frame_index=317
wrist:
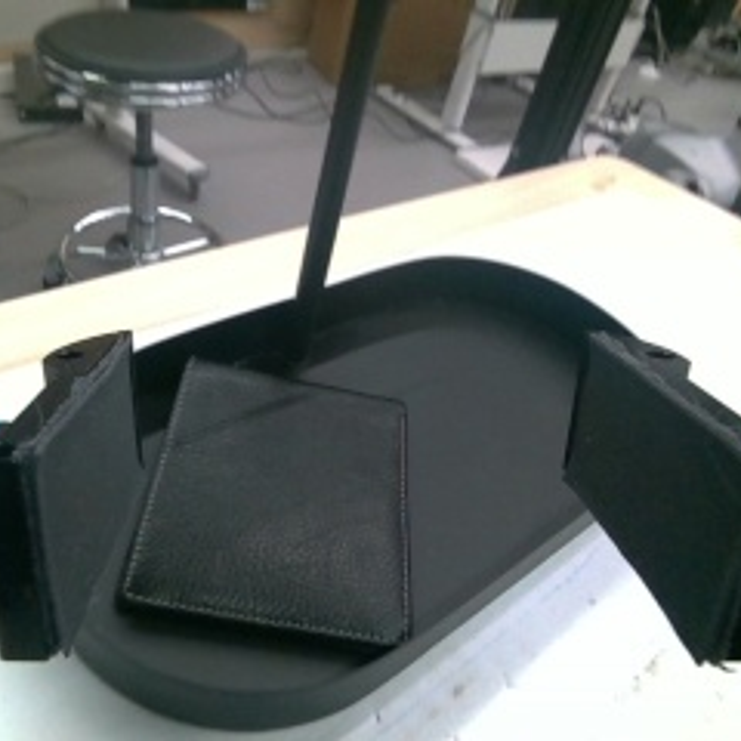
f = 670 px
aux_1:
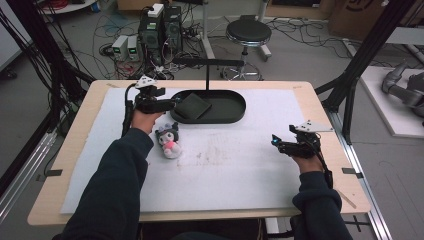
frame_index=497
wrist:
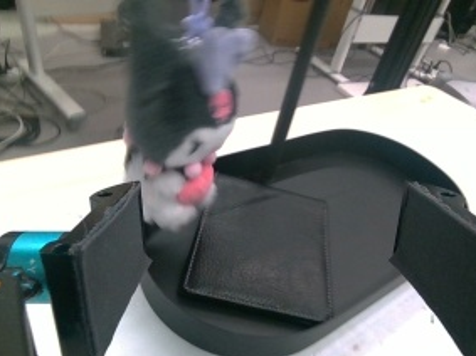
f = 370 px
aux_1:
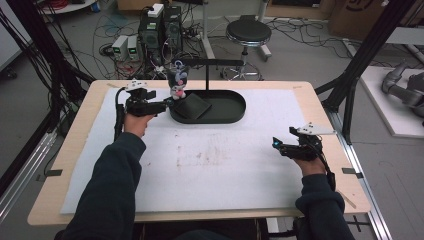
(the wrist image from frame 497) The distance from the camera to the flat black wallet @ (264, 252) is 25.0 centimetres.
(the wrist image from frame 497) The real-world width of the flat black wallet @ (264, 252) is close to 9.0 centimetres.
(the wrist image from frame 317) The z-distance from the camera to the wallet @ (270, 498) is 24.4 centimetres.
